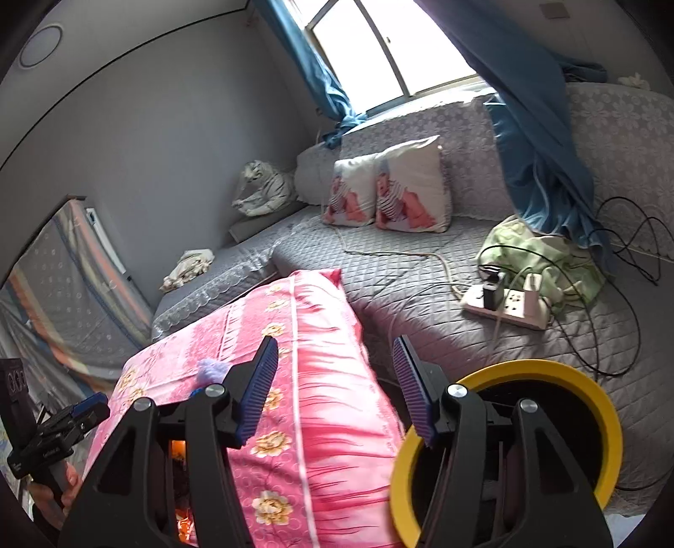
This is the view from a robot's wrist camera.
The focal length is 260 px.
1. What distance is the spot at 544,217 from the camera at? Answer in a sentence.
Along the camera's viewing axis, the spot at 544,217 is 472 millimeters out.
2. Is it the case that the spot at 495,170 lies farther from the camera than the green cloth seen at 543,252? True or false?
true
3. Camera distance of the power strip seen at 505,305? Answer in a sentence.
The power strip seen at 505,305 lies at roughly 432 millimeters from the camera.
